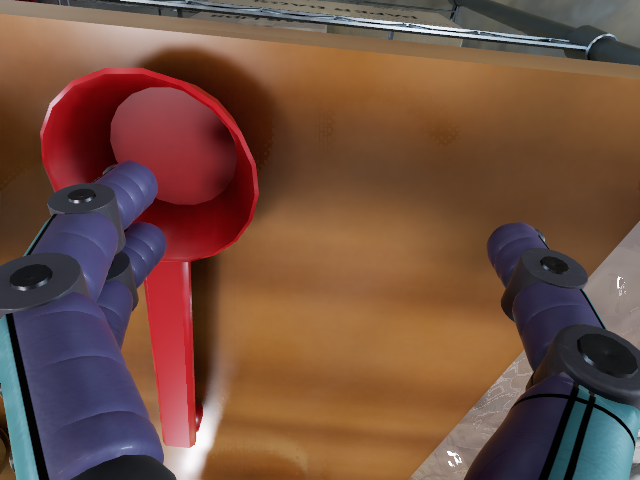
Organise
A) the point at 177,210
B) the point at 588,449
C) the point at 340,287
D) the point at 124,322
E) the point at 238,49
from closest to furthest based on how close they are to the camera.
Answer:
the point at 588,449
the point at 124,322
the point at 238,49
the point at 177,210
the point at 340,287

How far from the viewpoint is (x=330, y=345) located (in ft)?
0.558

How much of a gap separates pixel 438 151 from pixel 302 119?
40 mm

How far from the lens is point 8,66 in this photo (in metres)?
0.110

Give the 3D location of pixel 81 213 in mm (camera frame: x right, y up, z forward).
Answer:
(-40, 4, 69)

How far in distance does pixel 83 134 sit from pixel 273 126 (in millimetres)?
50

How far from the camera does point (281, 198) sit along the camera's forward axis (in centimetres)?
13.1

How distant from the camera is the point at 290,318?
0.162 meters

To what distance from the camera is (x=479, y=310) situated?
0.157 metres

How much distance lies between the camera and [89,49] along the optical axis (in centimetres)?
10.7

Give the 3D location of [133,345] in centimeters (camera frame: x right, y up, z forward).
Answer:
(-7.7, -4.4, 17.2)

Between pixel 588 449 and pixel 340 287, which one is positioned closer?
pixel 588 449

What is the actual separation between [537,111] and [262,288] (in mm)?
104

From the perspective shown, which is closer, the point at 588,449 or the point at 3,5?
the point at 588,449

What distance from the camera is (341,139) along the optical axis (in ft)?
0.392

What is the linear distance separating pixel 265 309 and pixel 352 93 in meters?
0.086

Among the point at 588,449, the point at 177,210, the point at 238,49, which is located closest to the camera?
the point at 588,449

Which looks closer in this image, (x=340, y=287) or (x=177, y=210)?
(x=177, y=210)

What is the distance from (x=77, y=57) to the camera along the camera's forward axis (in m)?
0.108

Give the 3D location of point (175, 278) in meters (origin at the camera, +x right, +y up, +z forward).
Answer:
(-0.044, -0.012, 0.127)

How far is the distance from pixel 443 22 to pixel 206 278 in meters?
0.727

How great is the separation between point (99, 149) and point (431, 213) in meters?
0.100

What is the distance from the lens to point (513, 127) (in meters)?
0.117
